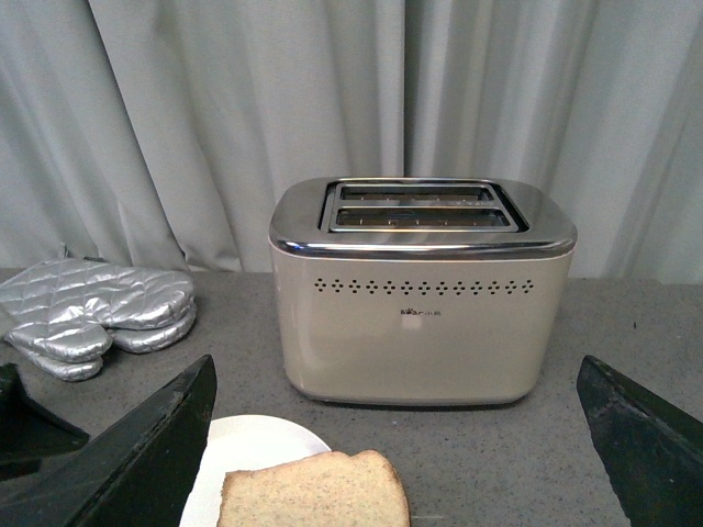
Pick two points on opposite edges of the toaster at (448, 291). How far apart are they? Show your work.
Real size ≈ 22.6 cm
Edge pixels: (276, 291), (561, 291)
Apparent size = 561 - 276 = 285 px
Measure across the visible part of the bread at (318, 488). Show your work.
Real size ≈ 13.4 cm
Edge pixels: (223, 488), (402, 488)
Apparent size = 402 - 223 = 179 px
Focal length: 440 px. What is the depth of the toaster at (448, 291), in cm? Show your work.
Depth = focal length × real size / apparent size = 440 × 22.6 / 285 = 34.9 cm
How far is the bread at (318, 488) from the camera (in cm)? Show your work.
Depth = focal length × real size / apparent size = 440 × 13.4 / 179 = 32.9 cm
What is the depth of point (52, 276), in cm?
55.7
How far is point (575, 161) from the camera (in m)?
0.570
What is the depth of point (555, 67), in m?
0.482
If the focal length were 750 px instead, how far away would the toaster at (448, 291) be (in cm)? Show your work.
Depth = focal length × real size / apparent size = 750 × 22.6 / 285 = 59.5 cm
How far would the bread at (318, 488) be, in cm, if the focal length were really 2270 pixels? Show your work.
Depth = focal length × real size / apparent size = 2270 × 13.4 / 179 = 169.9 cm
